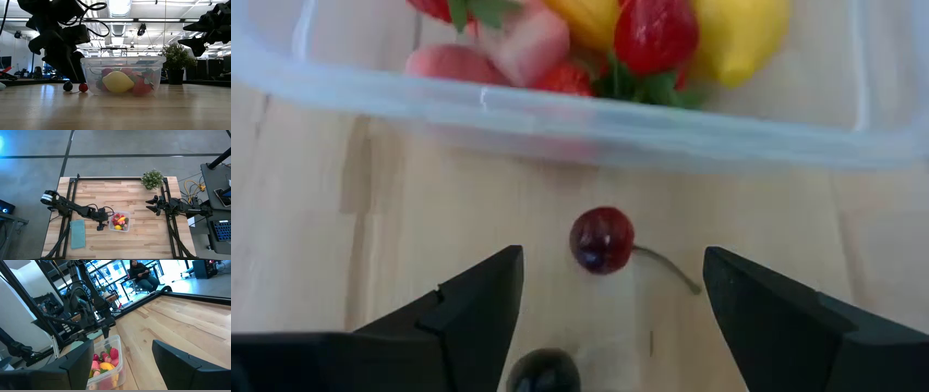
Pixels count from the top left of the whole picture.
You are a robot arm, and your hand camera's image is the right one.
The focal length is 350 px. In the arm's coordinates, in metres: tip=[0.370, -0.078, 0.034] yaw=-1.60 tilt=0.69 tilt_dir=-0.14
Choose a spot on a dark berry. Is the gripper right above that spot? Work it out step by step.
Dark berry: at (544, 371)
Going straight down, the gripper lands at: (610, 266)
Offset right in the image ≈ -0.021 m
Offset up in the image ≈ -0.033 m
Image right, in the arm's axes = (cos(yaw), sin(yaw)) = (cos(-1.60), sin(-1.60)) = (-0.029, -1.000)
Image up, in the arm's axes = (-sin(yaw), cos(yaw)) = (1.000, -0.029)
Move = offset right · image right + offset up · image up = -0.021 · (-0.029, -1.000) + (-0.033) · (1.000, -0.029) = (-0.032, 0.022) m
Target = tip + move = (0.370, -0.078) + (-0.032, 0.022) = (0.338, -0.056) m
Distance to move = √((-0.032)² + 0.022²) = 0.039 m
Lined up (within 0.02 m)? 0.039 ≥ 0.02, so no
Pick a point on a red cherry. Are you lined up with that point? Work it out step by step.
Red cherry: at (602, 240)
Going straight down, the gripper lands at: (610, 266)
Offset right in the image ≈ -0.003 m
Offset up in the image ≈ 0.008 m
Image right, in the arm's axes = (cos(yaw), sin(yaw)) = (cos(-1.60), sin(-1.60)) = (-0.029, -1.000)
Image up, in the arm's axes = (-sin(yaw), cos(yaw)) = (1.000, -0.029)
Move = offset right · image right + offset up · image up = -0.003 · (-0.029, -1.000) + 0.008 · (1.000, -0.029) = (0.008, 0.003) m
Target = tip + move = (0.370, -0.078) + (0.008, 0.003) = (0.378, -0.075) m
Distance to move = √(0.008² + 0.003²) = 0.009 m
Lined up (within 0.02 m)? 0.009 < 0.02, so yes
